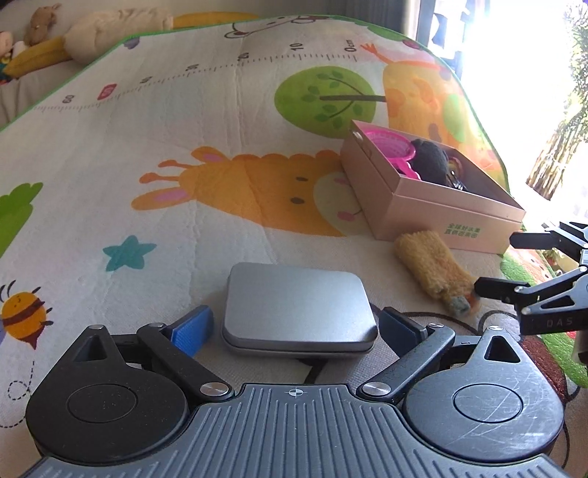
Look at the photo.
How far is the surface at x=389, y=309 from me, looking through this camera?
~13.2 centimeters
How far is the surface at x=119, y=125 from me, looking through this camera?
~37.3 centimeters
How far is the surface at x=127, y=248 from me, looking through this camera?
~19.4 centimeters
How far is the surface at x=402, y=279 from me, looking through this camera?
~21.8 centimeters
